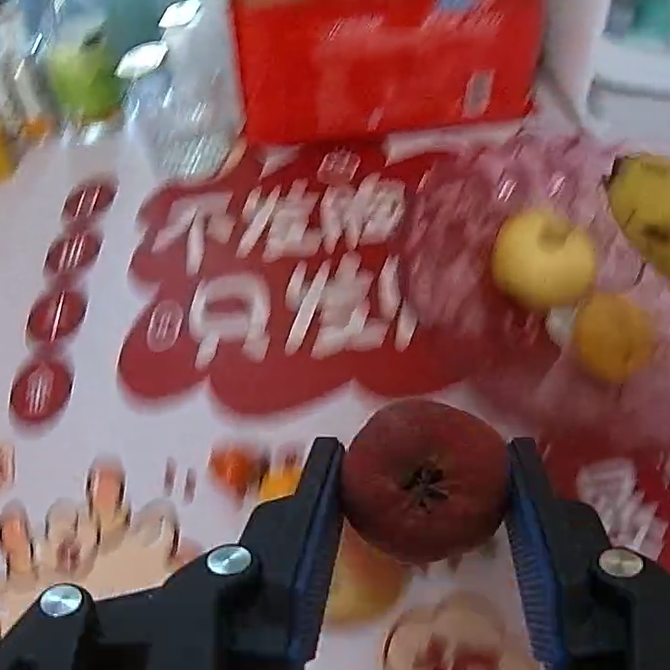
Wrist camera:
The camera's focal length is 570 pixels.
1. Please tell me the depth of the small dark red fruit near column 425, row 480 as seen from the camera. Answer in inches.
Approx. 4.0 in.
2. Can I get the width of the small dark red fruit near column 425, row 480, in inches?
Approx. 1.2 in.
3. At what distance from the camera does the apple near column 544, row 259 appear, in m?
Approx. 0.355 m.
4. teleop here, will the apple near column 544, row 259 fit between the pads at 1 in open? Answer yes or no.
No.
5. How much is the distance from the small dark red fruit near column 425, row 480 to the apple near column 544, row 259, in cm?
Approx. 27.3 cm.
